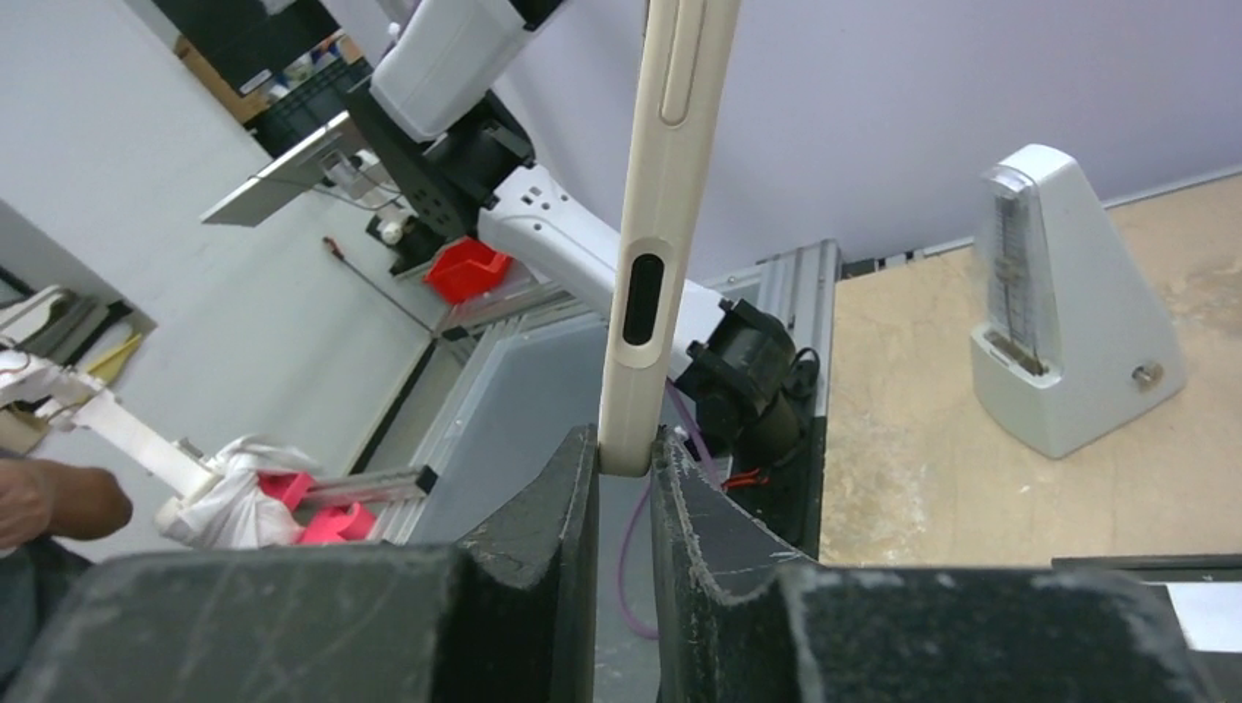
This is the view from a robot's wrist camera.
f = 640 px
What does the white metronome measure across? (in inches) Reply in plain English.
Answer: roughly 4.5 inches
